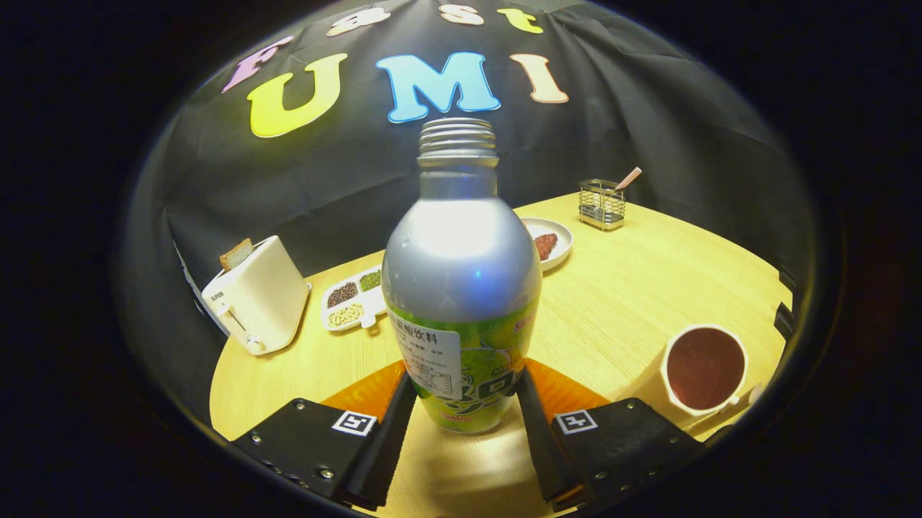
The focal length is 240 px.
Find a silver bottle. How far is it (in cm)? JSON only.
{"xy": [462, 263], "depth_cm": 7.1}
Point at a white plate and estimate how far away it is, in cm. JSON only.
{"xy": [539, 225], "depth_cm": 45.7}
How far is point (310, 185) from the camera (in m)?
0.452
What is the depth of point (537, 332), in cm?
24.5
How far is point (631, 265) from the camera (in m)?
0.314
